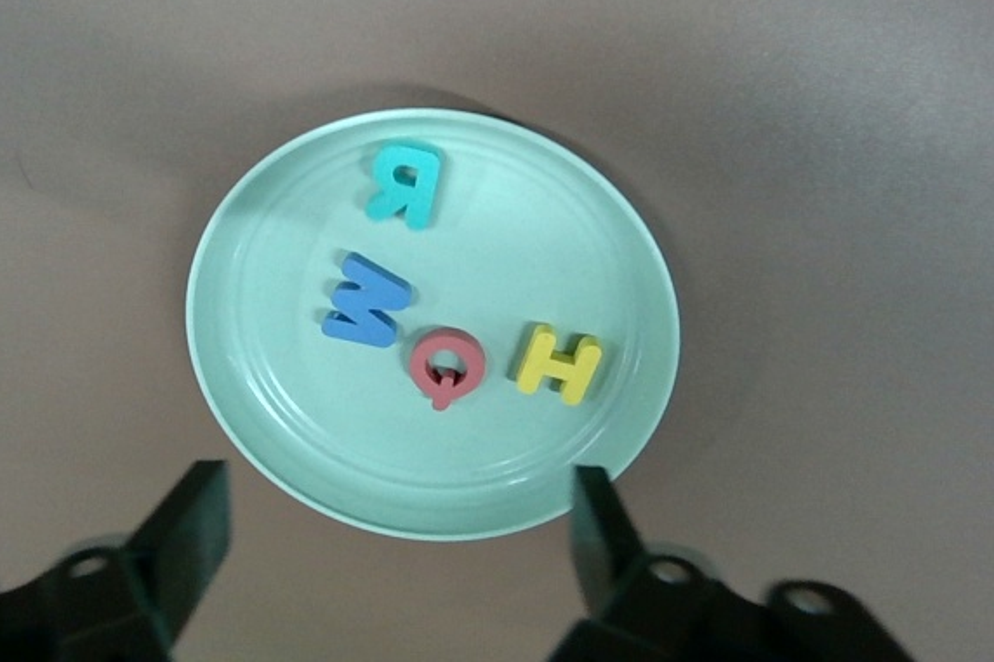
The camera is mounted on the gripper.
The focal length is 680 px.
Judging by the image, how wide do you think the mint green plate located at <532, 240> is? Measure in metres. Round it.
0.20
